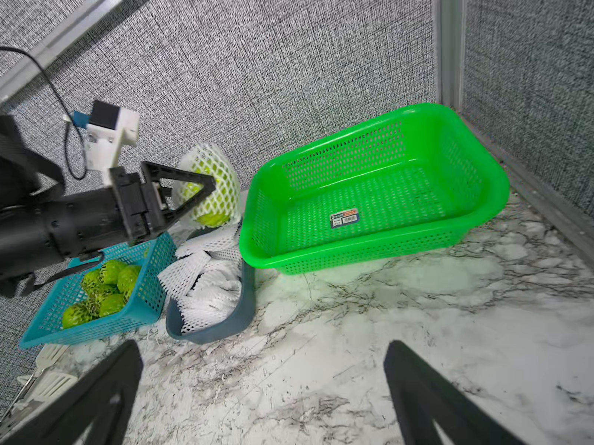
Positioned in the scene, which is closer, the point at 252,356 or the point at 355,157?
the point at 252,356

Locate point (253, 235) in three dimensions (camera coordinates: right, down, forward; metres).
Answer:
(-0.082, 0.022, 0.445)

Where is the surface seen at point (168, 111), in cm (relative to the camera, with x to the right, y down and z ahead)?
(-30.4, -24.4, 54.7)

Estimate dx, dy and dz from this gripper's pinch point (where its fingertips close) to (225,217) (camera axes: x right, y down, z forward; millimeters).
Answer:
(-77, -55, 199)

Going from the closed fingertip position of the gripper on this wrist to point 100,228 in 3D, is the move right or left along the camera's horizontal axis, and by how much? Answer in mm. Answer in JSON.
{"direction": "left", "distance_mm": 165}

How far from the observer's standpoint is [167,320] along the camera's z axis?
0.430 meters

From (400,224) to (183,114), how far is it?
0.515 m

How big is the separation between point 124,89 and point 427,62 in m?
0.638

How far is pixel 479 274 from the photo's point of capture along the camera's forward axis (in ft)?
1.227

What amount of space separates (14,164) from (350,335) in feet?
1.347

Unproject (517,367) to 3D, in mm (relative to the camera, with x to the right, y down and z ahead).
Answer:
(235, 146, 307)

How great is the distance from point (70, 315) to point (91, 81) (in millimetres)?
517

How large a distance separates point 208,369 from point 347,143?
46.4cm

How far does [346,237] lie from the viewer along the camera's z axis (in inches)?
18.97

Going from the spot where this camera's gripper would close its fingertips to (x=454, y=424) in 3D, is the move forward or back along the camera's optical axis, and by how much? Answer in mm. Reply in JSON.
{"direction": "back", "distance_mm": 26}

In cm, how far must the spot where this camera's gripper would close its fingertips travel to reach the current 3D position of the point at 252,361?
35.8

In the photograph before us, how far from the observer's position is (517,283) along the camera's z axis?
0.354m

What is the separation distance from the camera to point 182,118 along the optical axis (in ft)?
1.841

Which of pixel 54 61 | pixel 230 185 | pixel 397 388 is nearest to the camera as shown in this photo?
pixel 397 388

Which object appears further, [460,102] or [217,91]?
[460,102]

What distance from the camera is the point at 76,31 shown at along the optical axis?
409 mm

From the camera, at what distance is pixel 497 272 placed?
14.51 inches

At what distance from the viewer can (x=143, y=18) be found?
427mm

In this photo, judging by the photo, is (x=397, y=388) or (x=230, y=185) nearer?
(x=397, y=388)

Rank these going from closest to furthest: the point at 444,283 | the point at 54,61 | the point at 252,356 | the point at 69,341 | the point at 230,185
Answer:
the point at 230,185 < the point at 444,283 < the point at 252,356 < the point at 54,61 < the point at 69,341

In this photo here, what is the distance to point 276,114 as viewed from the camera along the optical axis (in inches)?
22.57

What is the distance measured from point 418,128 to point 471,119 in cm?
18.7
